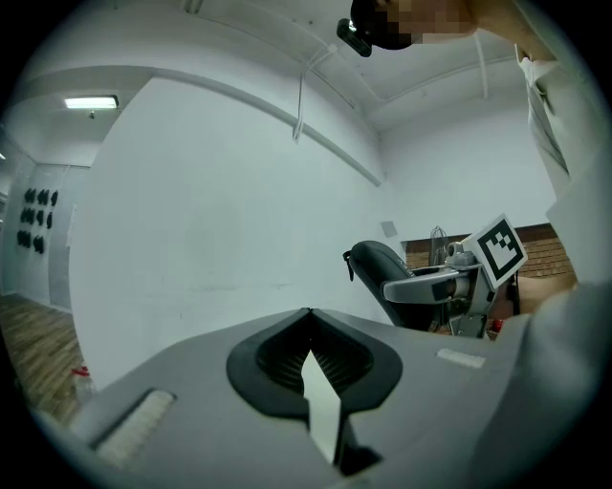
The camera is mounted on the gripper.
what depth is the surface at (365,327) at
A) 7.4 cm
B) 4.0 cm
A) 7.4 cm
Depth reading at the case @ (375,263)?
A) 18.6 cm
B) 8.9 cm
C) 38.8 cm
A) 18.6 cm
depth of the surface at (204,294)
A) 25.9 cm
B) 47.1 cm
B) 47.1 cm
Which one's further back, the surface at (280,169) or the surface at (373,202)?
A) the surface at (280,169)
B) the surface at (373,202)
B) the surface at (373,202)
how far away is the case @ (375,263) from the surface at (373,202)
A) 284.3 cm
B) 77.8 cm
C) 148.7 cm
C) 148.7 cm
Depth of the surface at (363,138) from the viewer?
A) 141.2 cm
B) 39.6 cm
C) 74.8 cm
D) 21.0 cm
A) 141.2 cm
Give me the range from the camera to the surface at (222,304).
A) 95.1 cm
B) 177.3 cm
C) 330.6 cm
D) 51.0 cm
D) 51.0 cm
